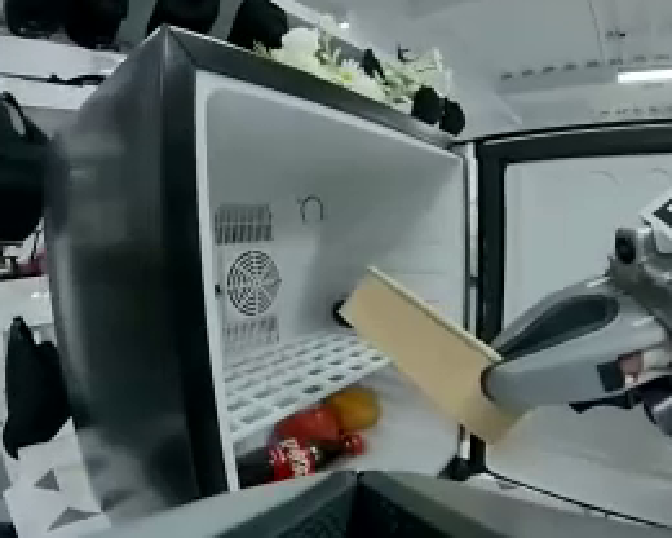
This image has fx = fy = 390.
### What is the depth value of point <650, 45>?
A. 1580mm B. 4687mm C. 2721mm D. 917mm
C

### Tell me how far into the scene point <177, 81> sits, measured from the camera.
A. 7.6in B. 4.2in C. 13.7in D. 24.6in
A

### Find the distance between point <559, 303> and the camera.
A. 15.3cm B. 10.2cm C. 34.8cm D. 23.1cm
D

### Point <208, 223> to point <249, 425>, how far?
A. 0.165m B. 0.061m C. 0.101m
A

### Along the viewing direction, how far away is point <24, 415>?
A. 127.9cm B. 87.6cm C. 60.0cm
C

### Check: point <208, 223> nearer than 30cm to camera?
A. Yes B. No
A

